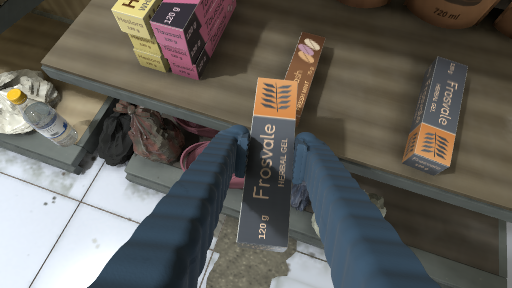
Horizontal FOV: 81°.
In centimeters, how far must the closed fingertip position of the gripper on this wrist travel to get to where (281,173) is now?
3.3

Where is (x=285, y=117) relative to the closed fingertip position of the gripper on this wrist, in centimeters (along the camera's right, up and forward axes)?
(1.5, 3.6, 0.0)

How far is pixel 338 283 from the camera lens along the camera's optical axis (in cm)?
12.3

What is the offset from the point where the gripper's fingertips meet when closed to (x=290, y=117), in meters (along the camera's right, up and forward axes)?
(0.020, 0.036, 0.000)

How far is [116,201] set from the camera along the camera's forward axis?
2.752ft

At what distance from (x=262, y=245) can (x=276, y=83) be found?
166 millimetres

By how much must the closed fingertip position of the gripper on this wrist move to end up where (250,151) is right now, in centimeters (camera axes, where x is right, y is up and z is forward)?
(-2.0, 0.2, -1.7)

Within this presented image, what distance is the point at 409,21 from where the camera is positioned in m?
0.52

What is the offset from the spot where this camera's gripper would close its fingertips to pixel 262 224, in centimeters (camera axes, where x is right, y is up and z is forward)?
(-0.9, -6.0, -4.6)

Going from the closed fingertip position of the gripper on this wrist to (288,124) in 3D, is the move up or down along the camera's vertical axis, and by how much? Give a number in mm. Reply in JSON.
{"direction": "up", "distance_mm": 29}

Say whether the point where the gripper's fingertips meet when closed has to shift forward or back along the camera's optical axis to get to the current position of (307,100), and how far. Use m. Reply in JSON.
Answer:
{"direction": "forward", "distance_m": 0.144}

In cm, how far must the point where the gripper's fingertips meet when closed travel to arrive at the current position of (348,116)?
18.7

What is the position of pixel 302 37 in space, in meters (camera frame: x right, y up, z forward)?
(0.071, 0.163, 0.458)

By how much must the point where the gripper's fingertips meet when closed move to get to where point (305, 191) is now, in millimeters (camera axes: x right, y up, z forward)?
(113, -113, 466)

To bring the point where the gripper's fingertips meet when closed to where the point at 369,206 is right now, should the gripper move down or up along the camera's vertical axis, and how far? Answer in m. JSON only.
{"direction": "down", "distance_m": 0.021}

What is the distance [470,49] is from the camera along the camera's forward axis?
49.6 cm

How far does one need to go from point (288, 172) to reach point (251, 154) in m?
0.04

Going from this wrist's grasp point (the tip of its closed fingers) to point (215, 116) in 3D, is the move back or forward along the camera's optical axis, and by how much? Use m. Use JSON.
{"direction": "forward", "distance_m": 0.130}

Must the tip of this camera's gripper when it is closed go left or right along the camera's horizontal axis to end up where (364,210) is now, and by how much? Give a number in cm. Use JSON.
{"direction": "right", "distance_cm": 3.6}

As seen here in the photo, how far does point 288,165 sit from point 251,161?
35 mm
